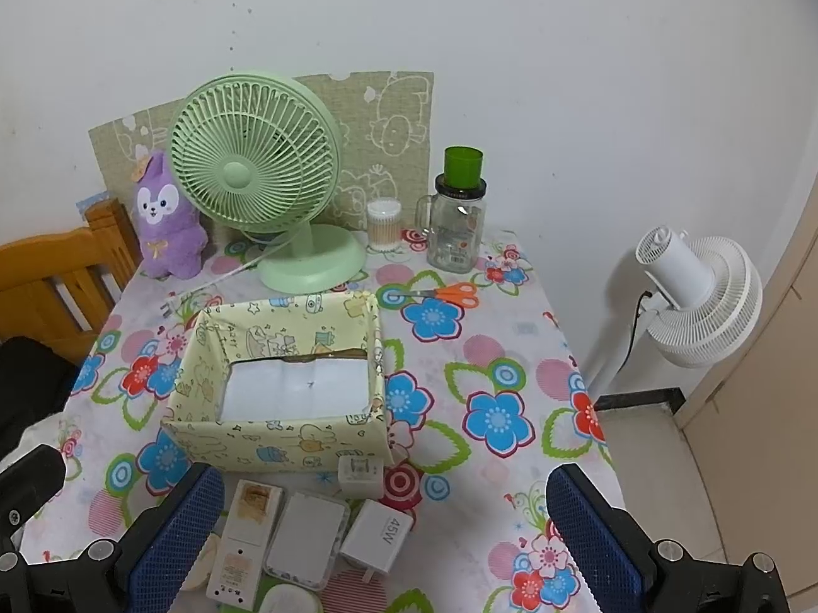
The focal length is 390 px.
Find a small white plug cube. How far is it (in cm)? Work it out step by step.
Location: (361, 475)
Opposite edges: (338, 477), (383, 477)
Size in pixels = 383 - 338 = 45 px
Physical size: about 4.1 cm
Distance from the camera = focal length * physical size / size in pixels = 390 * 4.1 / 45 = 35.5 cm
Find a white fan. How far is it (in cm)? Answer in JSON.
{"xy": [704, 310], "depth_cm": 54.7}
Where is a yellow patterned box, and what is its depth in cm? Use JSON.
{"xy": [309, 355], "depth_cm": 47.5}
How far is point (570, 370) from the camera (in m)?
0.463
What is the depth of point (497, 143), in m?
0.570
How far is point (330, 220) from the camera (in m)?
0.673
